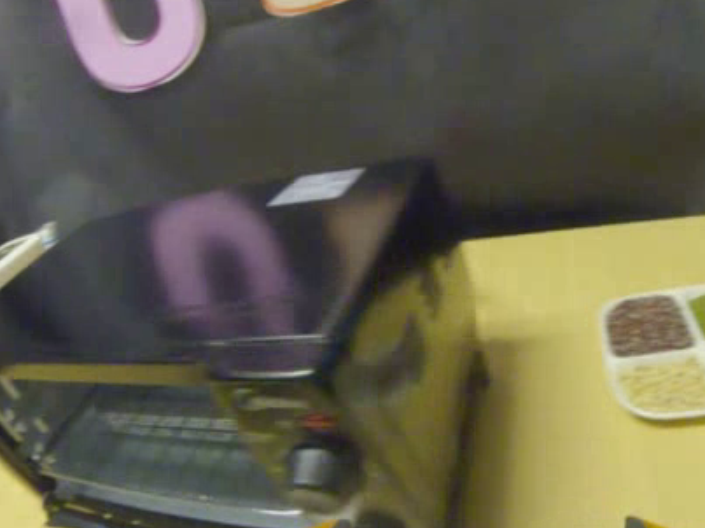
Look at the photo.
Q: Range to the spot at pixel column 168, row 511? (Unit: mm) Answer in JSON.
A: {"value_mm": 338}
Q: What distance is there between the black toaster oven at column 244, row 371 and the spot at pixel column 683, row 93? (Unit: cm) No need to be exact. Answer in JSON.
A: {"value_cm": 53}
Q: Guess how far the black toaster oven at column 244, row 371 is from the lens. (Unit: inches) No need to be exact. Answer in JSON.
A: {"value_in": 8}
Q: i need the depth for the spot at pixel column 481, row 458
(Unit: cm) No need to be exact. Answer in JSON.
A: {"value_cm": 34}
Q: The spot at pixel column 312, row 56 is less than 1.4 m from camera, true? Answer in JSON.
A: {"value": true}
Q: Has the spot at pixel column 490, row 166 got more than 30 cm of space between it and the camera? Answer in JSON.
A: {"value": true}
